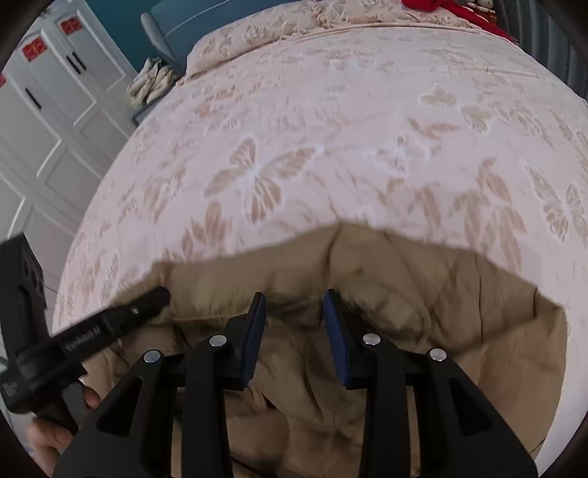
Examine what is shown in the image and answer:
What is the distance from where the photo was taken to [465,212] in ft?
0.498

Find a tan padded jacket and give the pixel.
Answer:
(422, 294)

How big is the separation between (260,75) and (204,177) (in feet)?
1.180

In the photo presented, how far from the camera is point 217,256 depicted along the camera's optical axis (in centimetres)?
22.0

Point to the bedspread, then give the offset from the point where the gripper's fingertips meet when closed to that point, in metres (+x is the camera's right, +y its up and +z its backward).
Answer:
(349, 128), offset (0.066, 0.168, -0.114)

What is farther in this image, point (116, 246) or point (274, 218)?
point (116, 246)

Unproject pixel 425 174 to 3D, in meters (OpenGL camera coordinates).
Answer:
(0.125, 0.061, -0.182)

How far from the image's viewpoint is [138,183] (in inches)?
15.27

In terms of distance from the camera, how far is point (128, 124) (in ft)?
3.769

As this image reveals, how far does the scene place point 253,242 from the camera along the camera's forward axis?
21.3 cm

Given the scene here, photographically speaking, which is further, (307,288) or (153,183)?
(153,183)

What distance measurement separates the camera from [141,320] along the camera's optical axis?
132 mm

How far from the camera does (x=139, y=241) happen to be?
286mm

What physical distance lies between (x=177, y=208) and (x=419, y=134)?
0.322 metres

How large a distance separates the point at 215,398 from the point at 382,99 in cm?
34.9

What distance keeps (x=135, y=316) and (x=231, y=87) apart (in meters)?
0.573

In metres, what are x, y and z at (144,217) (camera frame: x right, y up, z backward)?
(-0.243, 0.033, -0.310)

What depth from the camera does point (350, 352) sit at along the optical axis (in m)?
0.069

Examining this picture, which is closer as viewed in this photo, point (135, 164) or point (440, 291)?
point (440, 291)
